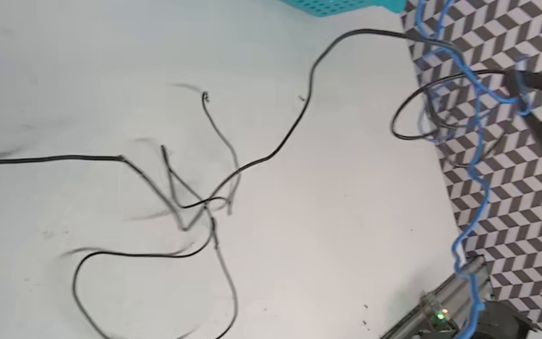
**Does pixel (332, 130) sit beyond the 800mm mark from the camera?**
No

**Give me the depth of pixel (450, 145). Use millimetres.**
781mm

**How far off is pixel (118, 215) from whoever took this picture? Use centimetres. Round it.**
38cm

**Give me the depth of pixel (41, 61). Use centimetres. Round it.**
38cm

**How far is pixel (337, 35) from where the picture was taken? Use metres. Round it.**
0.70m

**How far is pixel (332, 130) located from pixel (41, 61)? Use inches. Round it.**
14in

